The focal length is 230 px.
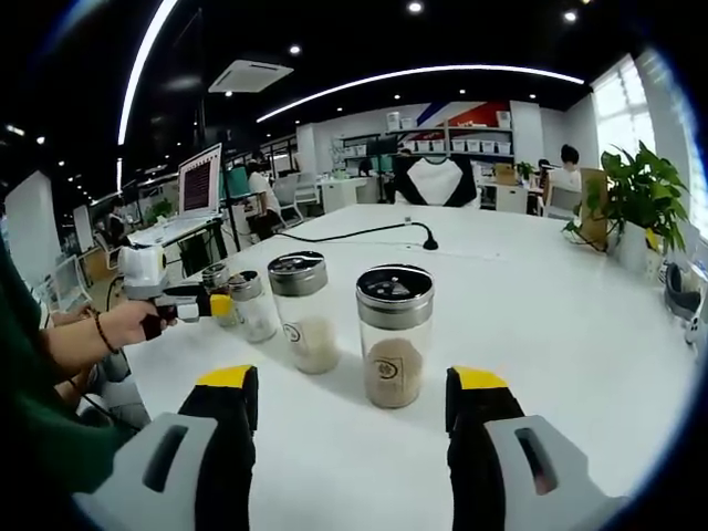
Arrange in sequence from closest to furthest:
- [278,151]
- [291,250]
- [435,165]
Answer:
[291,250], [435,165], [278,151]

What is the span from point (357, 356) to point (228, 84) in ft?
11.55

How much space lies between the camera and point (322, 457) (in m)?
0.14

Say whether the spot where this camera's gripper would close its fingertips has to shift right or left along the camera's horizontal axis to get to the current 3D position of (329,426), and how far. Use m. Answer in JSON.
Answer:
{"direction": "left", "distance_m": 0.031}

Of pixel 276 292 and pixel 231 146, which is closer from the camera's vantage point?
pixel 276 292

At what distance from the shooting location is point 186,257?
5.771ft

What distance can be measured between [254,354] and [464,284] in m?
0.34

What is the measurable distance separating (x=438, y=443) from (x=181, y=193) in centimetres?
105.4

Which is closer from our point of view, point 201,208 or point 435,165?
point 201,208

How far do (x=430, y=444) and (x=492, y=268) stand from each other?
36.8cm

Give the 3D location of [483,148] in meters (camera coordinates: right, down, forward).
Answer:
(2.602, -2.295, 3.660)

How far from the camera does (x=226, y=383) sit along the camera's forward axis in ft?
0.26

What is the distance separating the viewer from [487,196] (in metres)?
2.78

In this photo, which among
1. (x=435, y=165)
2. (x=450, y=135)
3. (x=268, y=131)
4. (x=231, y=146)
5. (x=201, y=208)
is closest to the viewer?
(x=201, y=208)

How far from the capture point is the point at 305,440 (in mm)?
154

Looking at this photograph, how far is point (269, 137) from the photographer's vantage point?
5316mm

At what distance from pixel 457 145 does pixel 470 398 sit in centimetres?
505.8

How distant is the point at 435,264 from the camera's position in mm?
448

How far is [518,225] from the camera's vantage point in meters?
0.66

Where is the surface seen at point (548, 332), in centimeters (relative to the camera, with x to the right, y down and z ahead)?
(25.9, 8.9, 21.8)

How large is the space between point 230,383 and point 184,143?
5779mm

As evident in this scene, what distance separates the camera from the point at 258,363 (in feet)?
0.81

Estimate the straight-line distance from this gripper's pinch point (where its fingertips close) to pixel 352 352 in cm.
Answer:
13.7

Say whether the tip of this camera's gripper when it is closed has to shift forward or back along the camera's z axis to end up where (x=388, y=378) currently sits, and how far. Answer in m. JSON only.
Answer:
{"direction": "forward", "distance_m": 0.035}

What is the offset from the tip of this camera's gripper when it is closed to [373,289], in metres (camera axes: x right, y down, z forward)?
(0.002, -0.040, 0.021)

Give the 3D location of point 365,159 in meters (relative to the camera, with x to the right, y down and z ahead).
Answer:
(0.319, -2.493, 5.143)

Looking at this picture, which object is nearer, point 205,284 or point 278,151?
point 205,284
